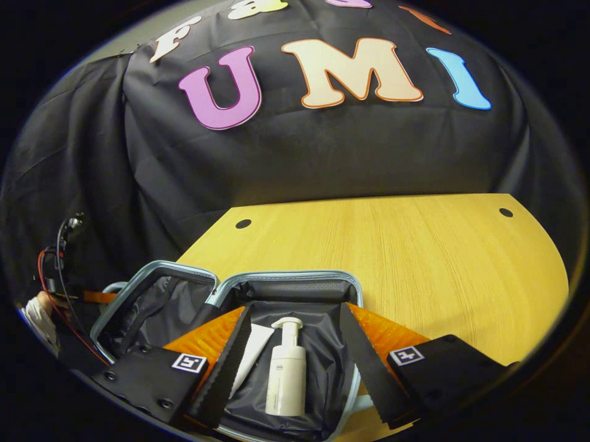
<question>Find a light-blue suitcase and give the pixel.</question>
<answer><291, 277></answer>
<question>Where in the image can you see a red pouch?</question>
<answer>I can't spot any red pouch.</answer>
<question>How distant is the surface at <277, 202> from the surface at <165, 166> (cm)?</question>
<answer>I get 50.7 cm.</answer>
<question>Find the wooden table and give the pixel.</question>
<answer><421, 258></answer>
